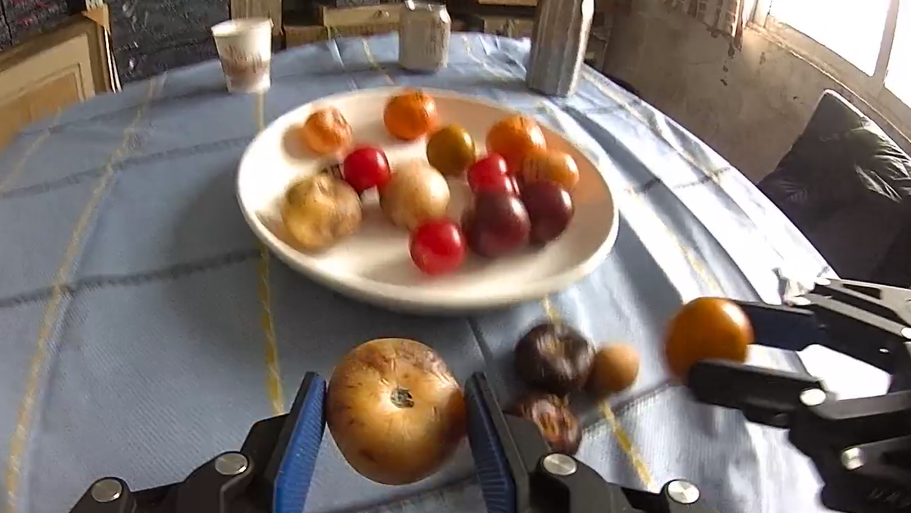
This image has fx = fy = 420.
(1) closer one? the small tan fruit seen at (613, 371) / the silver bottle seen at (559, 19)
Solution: the small tan fruit
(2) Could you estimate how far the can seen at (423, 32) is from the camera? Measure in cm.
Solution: 46.0cm
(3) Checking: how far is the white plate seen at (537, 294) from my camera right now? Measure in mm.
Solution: 194mm
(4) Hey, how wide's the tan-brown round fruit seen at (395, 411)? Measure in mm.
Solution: 39mm
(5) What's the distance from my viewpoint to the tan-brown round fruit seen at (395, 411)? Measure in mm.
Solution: 112mm
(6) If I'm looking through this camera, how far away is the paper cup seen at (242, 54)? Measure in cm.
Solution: 41.2cm
